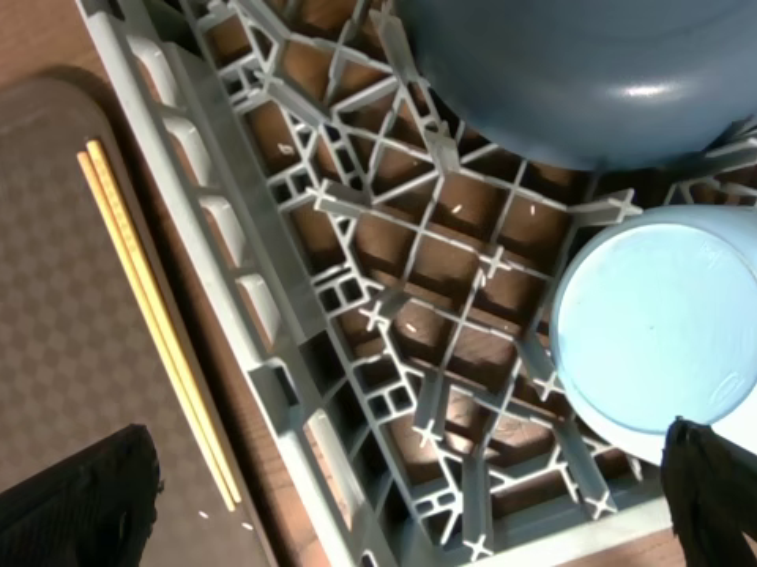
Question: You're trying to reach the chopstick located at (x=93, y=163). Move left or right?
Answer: left

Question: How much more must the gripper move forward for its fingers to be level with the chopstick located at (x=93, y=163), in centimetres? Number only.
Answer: 24.1

